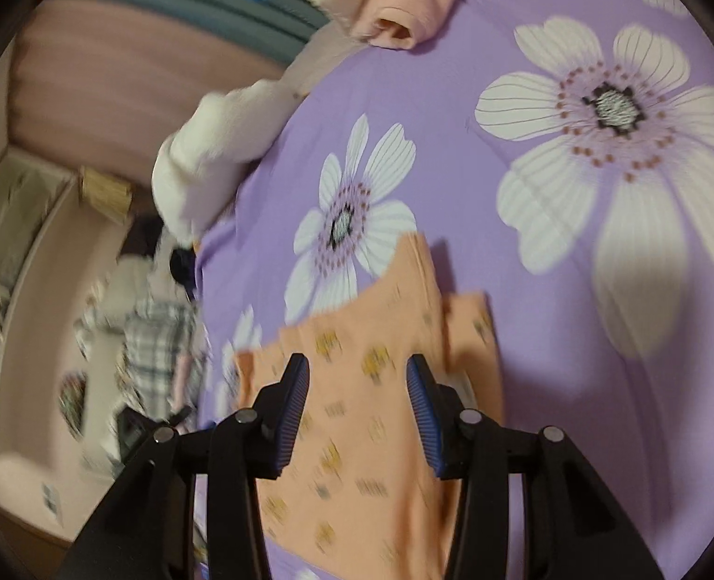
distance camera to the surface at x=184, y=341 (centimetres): 90.3
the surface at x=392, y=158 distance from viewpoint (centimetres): 27.2
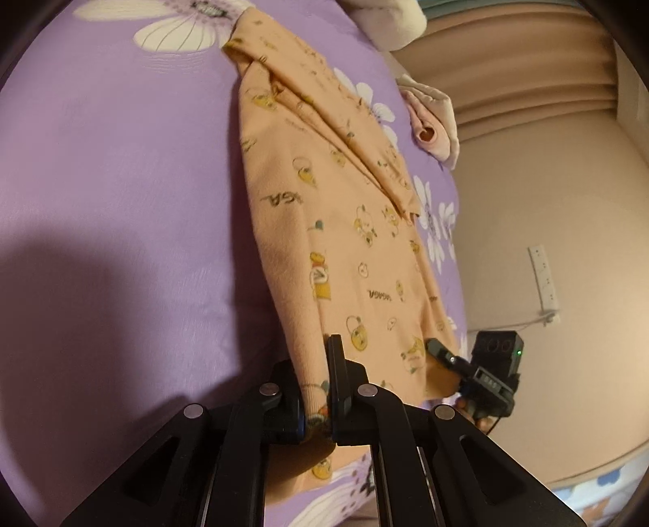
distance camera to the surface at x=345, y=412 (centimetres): 7.2
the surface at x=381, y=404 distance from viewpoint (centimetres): 7.1
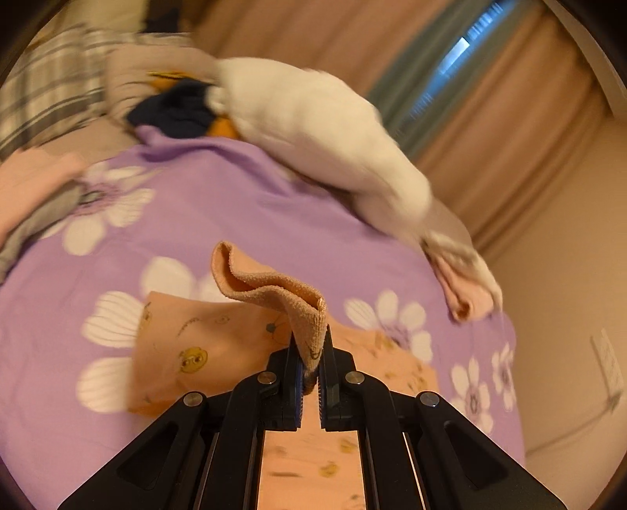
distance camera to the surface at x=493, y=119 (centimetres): 80.6
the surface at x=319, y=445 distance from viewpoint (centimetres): 23.0
